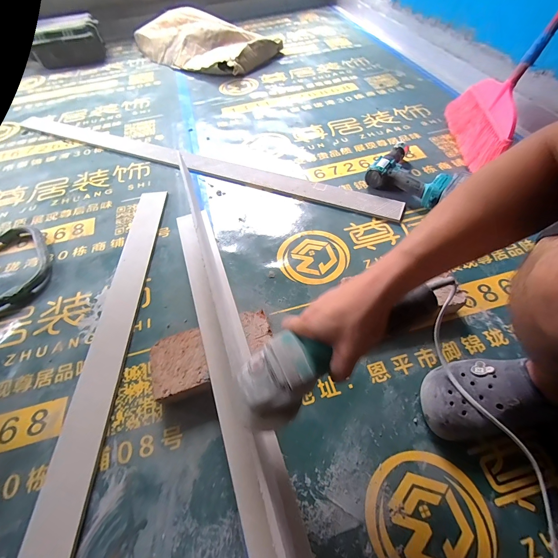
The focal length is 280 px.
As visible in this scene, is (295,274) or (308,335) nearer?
(308,335)

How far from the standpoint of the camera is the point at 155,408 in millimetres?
496

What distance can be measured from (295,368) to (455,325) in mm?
406

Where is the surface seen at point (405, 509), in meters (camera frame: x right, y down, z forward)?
(0.179, 0.327, 0.399)

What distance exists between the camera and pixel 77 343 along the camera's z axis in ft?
1.89

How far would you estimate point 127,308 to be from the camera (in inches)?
24.66

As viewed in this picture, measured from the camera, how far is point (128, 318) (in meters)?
0.61

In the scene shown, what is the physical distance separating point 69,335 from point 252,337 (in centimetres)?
40.0

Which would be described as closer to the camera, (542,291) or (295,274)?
(542,291)

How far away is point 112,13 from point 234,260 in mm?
1932

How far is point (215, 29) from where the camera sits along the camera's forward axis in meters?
1.27

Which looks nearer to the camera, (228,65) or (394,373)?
(394,373)

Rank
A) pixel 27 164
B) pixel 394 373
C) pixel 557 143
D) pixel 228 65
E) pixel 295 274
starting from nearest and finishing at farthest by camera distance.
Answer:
pixel 557 143, pixel 394 373, pixel 295 274, pixel 27 164, pixel 228 65

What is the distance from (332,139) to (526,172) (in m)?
0.77

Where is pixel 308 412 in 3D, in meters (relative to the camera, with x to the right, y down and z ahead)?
(0.050, 0.227, 0.476)

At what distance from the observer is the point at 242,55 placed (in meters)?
1.22

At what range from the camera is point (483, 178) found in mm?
277

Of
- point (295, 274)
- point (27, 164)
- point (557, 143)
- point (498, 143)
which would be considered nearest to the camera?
point (557, 143)

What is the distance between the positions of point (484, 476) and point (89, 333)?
2.448 ft

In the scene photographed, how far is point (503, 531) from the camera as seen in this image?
0.38 metres

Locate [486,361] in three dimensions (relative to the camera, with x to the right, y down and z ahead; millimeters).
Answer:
(339, 135, 459)

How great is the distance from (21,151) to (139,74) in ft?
2.15

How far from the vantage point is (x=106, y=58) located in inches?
58.35
